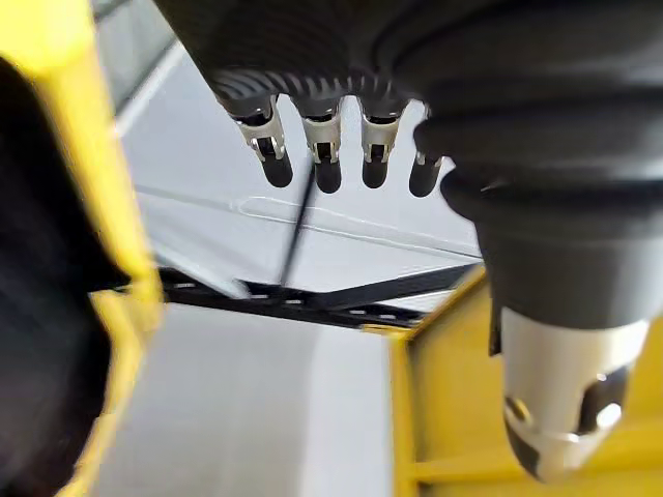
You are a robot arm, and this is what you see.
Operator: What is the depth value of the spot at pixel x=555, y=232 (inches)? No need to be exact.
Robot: About 2 in.
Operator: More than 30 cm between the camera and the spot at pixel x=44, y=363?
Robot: No.
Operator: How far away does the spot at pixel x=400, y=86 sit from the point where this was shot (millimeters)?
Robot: About 67 mm.
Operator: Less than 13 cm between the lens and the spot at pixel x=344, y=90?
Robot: Yes.
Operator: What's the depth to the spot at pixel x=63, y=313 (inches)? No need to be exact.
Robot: About 8 in.
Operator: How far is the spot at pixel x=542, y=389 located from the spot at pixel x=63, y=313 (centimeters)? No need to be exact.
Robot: About 27 cm.
